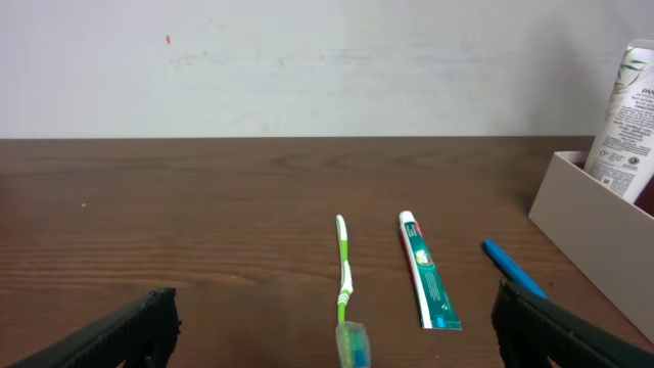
**To grab the tube near (x=620, y=156), should the gripper head left or right in the camera's view?**
right

**After a horizontal flip of the picture, would the tube near (x=620, y=156) sit further to the left or right than the toothbrush near (x=353, y=343)?**
left

